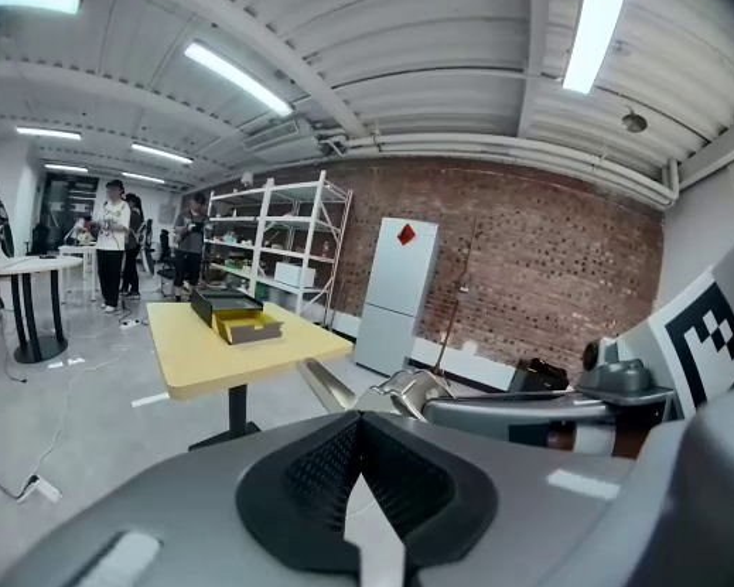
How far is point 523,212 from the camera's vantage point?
106.88 inches

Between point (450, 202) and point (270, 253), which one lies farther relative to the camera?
point (270, 253)

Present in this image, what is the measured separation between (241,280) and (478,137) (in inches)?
216.65

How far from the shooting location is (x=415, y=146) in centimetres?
302.9

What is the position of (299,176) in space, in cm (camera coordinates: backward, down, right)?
(-461.5, -278.8, -157.6)

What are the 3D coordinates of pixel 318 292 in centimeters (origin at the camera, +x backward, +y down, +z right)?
(-389.6, -3.3, -88.9)

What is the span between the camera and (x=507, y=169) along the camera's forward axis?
278.5 centimetres

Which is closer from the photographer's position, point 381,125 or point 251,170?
point 381,125

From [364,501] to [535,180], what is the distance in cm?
435.7

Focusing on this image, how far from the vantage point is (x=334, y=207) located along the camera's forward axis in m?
4.128

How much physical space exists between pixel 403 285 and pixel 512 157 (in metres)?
2.517

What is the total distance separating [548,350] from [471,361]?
3.909 ft

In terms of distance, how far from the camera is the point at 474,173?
301.7 cm

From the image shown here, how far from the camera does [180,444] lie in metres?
1.012

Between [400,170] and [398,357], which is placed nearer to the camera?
[398,357]

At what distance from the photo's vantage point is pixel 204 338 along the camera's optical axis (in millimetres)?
729

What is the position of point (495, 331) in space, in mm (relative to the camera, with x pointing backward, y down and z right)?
(-2932, 555, 1956)

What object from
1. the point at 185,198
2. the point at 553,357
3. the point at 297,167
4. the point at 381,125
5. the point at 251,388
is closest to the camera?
the point at 251,388

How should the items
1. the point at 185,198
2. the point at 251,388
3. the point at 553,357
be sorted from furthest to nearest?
the point at 185,198
the point at 553,357
the point at 251,388

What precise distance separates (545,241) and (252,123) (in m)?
5.851

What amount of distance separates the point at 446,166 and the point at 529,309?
261.4 cm

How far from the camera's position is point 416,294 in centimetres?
262.9

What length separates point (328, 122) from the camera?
3.494 m
